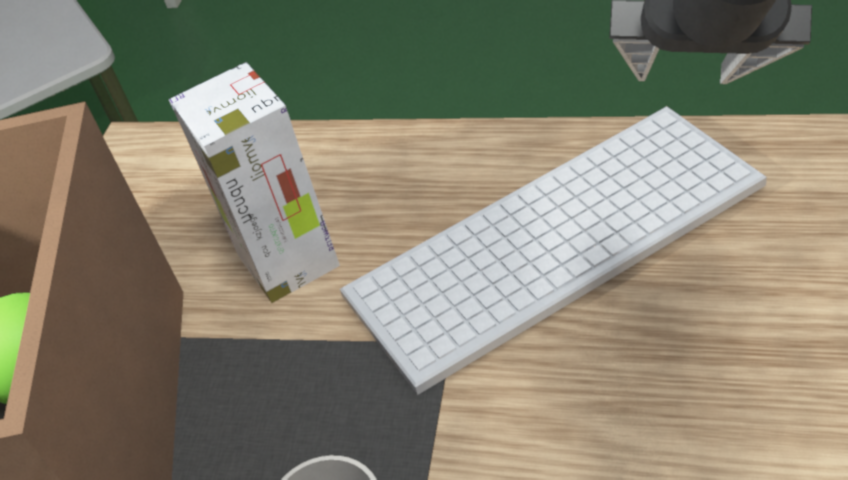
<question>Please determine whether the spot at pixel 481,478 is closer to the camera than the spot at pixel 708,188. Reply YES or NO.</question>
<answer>YES.</answer>
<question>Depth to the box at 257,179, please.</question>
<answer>~813 mm.</answer>
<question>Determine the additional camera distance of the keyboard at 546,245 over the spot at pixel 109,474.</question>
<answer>~198 mm.</answer>
